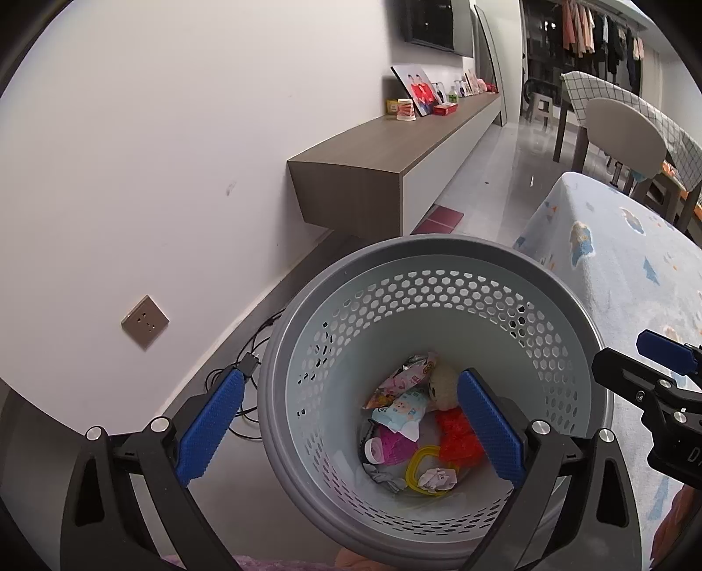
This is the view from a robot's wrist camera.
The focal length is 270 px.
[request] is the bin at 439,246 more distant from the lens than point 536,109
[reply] No
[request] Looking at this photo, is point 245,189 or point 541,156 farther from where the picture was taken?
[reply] Point 541,156
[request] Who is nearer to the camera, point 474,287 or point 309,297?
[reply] Point 309,297
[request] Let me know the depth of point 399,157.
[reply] 557 millimetres
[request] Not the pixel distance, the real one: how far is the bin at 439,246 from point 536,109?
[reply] 4035 millimetres
